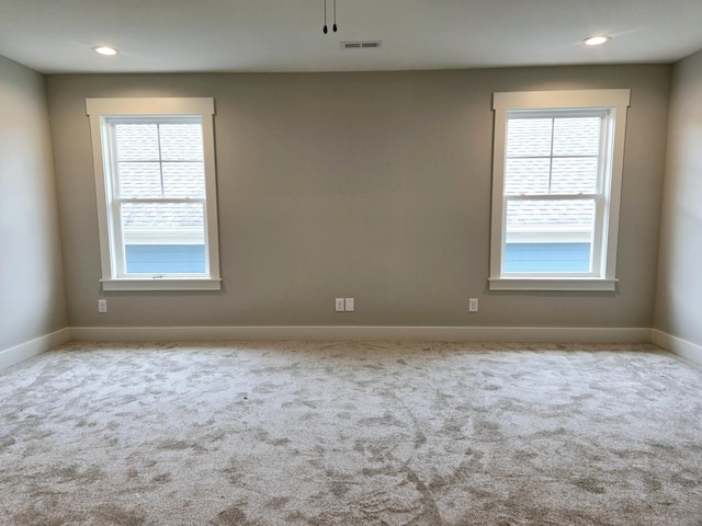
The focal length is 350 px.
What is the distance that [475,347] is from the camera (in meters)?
3.28

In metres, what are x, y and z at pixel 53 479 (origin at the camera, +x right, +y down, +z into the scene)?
(-1.36, 0.99, 1.61)

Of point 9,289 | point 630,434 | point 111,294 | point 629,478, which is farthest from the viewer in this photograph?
point 111,294

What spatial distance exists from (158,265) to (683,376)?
15.1ft

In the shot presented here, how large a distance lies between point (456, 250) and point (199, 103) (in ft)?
9.17

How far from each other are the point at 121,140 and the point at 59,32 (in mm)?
1033

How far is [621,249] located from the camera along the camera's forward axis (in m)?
3.31

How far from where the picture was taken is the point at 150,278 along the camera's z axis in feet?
11.5

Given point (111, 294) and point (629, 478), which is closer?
point (629, 478)

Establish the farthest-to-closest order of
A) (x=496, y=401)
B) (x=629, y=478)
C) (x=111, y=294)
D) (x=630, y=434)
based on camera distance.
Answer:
1. (x=111, y=294)
2. (x=496, y=401)
3. (x=630, y=434)
4. (x=629, y=478)

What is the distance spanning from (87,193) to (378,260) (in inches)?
113

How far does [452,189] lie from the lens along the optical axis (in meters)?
3.36

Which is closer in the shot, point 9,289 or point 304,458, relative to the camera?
point 304,458

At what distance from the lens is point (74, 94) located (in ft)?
10.8

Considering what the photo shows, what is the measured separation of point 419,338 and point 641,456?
6.30ft

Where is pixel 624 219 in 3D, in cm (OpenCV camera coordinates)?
(254, -40, 328)

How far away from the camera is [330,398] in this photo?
2.36m

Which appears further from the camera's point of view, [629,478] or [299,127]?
[299,127]

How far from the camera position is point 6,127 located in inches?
114

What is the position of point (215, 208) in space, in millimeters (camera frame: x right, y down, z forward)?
(-1306, -524, 3412)

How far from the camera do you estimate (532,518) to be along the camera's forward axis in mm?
1391

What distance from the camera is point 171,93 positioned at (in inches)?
130

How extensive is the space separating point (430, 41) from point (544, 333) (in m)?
2.80
